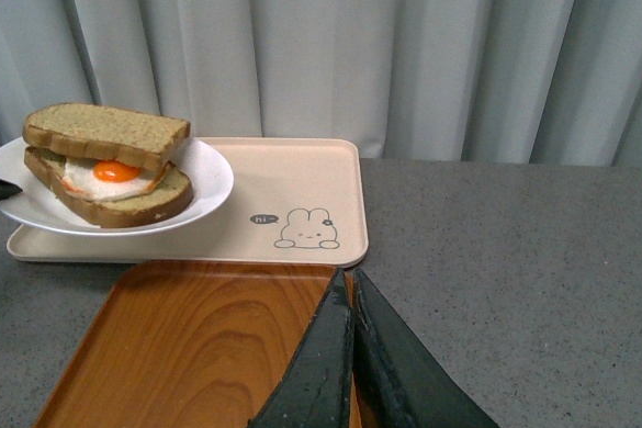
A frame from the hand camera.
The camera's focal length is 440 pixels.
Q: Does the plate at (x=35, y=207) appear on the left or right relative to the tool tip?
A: Left
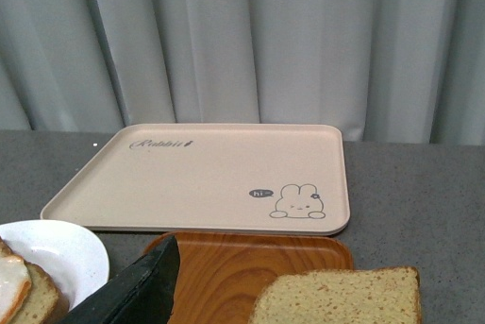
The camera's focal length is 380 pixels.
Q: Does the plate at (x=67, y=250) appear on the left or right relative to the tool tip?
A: Left
